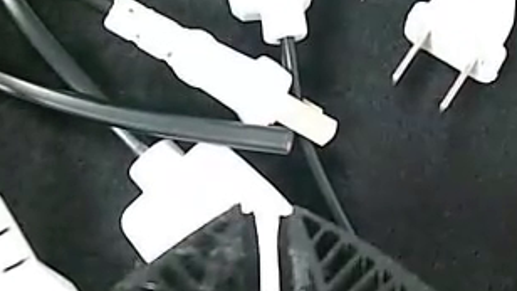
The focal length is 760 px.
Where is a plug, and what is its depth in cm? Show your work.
Position in the image: (462, 27)
Endpoints: (428, 2), (511, 30)
Size in the image = √((511 − 428)² + (30 − 2)²) = 88 px
Physical size ≈ 2.0 cm
Distance from the camera = focal length × physical size ÷ size in the image = 760 × 2.0 ÷ 88 = 17.3 cm
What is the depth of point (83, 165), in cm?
17.3
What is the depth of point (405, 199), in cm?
18.1
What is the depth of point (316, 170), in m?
0.174
